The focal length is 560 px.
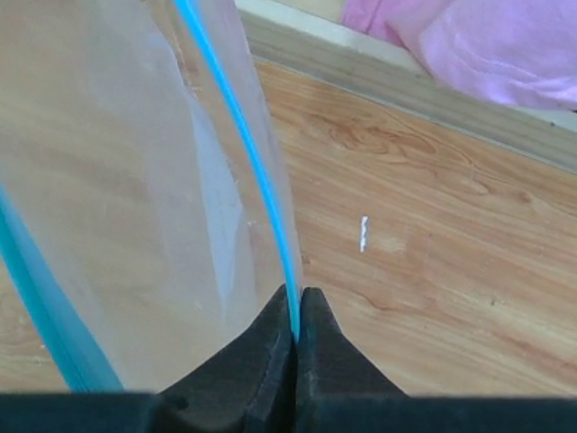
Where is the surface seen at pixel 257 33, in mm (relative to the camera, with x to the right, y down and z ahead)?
(-21, -125, 389)

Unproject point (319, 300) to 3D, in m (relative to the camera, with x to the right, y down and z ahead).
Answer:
(0.007, 0.020, 0.132)

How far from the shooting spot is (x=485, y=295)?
0.400 meters

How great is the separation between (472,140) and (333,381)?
384 mm

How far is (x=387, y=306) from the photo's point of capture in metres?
0.386

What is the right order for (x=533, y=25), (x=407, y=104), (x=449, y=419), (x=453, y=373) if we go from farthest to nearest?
1. (x=407, y=104)
2. (x=453, y=373)
3. (x=533, y=25)
4. (x=449, y=419)

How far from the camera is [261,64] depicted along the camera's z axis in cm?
41.8

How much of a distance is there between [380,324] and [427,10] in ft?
0.672

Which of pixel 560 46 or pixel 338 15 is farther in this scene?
pixel 338 15

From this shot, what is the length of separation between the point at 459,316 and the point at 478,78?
0.713ft

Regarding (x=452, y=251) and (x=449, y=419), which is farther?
(x=452, y=251)

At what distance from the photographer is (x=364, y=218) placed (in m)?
0.400

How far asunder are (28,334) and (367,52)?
0.279 meters

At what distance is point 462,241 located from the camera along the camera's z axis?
408 mm

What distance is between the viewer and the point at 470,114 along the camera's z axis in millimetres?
406

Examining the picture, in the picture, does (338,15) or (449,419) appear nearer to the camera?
(449,419)

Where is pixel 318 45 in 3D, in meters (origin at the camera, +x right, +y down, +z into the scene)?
(0.021, -0.116, 0.382)

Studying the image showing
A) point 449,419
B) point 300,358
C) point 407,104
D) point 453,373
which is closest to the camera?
point 449,419

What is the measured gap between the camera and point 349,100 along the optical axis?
42.3 cm

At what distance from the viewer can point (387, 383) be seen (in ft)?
0.269

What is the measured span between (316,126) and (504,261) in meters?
0.172

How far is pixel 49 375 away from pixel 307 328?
0.283m

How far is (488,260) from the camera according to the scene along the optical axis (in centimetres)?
40.7
